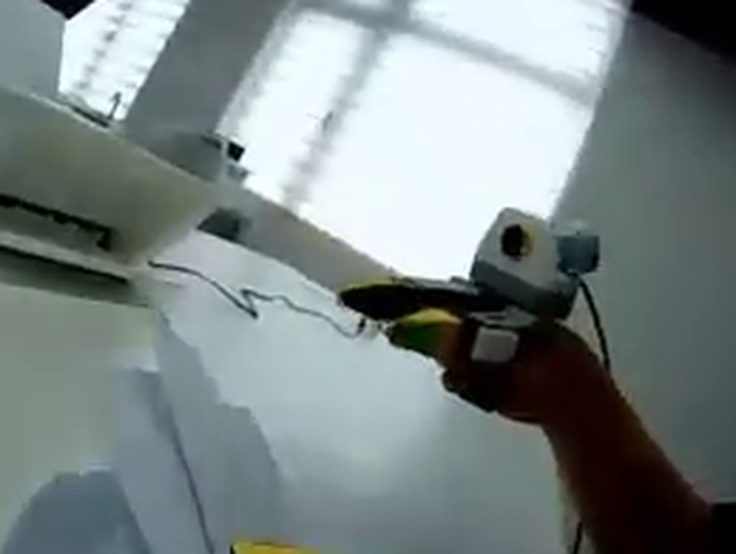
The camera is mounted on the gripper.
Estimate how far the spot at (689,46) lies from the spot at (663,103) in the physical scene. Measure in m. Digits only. 0.36
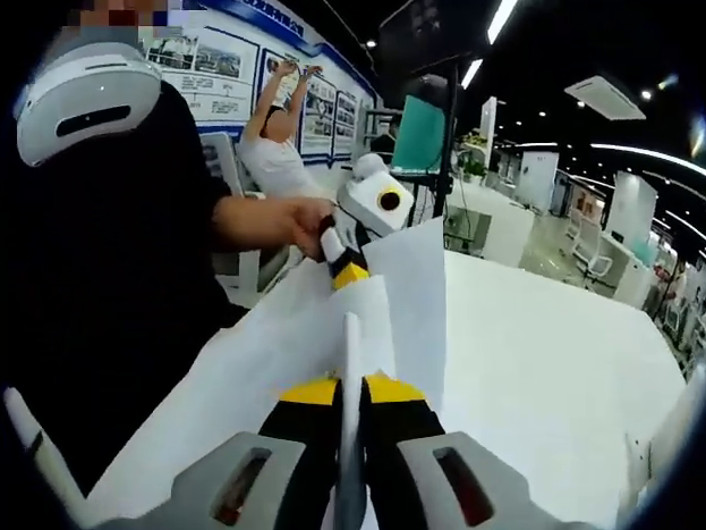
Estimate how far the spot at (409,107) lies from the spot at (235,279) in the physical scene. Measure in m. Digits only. 0.76
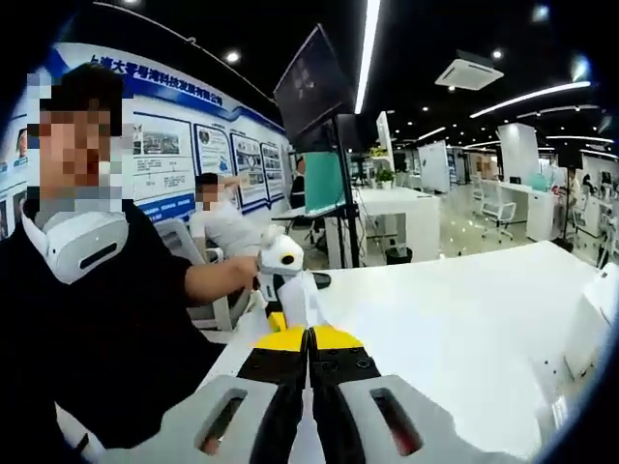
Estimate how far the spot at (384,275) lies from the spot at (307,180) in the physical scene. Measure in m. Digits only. 0.45
